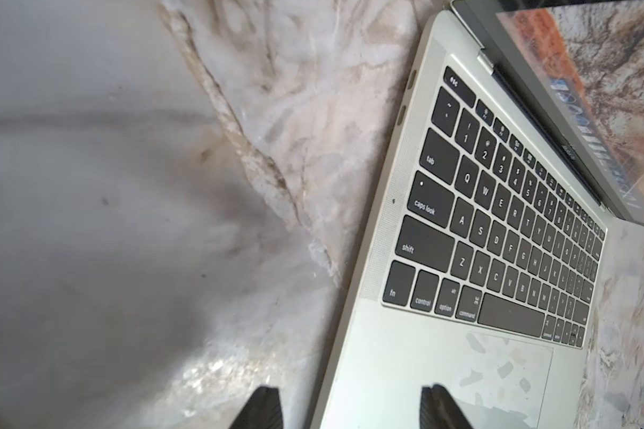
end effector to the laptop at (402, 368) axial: 5 centimeters
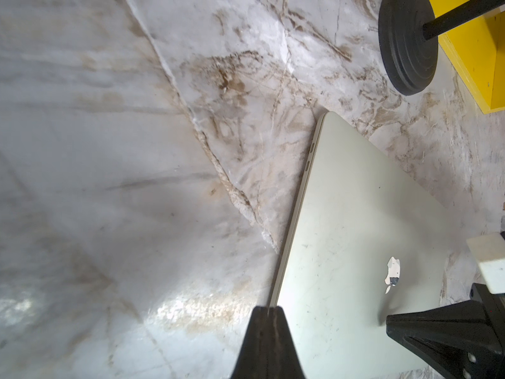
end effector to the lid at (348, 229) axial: 10 centimeters
